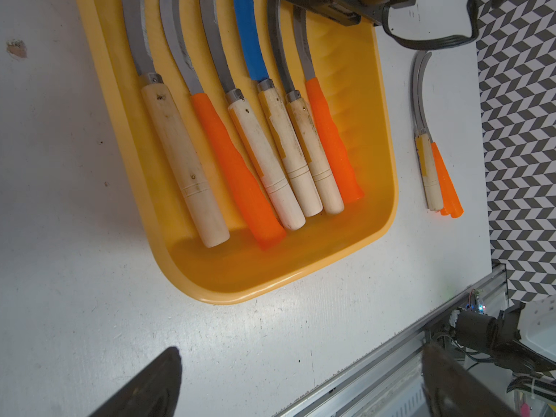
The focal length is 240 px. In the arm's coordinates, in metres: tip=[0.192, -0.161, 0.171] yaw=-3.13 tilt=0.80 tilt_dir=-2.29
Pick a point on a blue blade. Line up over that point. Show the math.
Blue blade: at (243, 1)
Going straight down, the gripper lands at: (214, 301)
Gap right in the image ~ 0.037 m
Gap up in the image ~ 0.255 m
Image right, in the arm's axes = (cos(yaw), sin(yaw)) = (cos(-3.13), sin(-3.13)) = (-1.000, -0.012)
Image up, in the arm's axes = (-sin(yaw), cos(yaw)) = (0.012, -1.000)
Move = gap right * image right + gap up * image up = 0.037 * (-1.000, -0.012) + 0.255 * (0.012, -1.000) = (-0.034, -0.255) m
Goal = tip + move = (0.192, -0.161) + (-0.034, -0.255) = (0.158, -0.416) m
Length of the move = sqrt((-0.034)**2 + (-0.255)**2) = 0.257 m
Lined up before the move (within 0.02 m)? 0.257 >= 0.02, so no
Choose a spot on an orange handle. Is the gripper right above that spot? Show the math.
Orange handle: at (267, 230)
Going straight down, the gripper lands at: (214, 301)
Gap right in the image ~ 0.067 m
Gap up in the image ~ 0.044 m
Image right, in the arm's axes = (cos(yaw), sin(yaw)) = (cos(-3.13), sin(-3.13)) = (-1.000, -0.012)
Image up, in the arm's axes = (-sin(yaw), cos(yaw)) = (0.012, -1.000)
Move = gap right * image right + gap up * image up = 0.067 * (-1.000, -0.012) + 0.044 * (0.012, -1.000) = (-0.066, -0.045) m
Goal = tip + move = (0.192, -0.161) + (-0.066, -0.045) = (0.126, -0.206) m
Length of the move = sqrt((-0.066)**2 + (-0.045)**2) = 0.080 m
Lined up (within 0.02 m)? 0.080 >= 0.02, so no
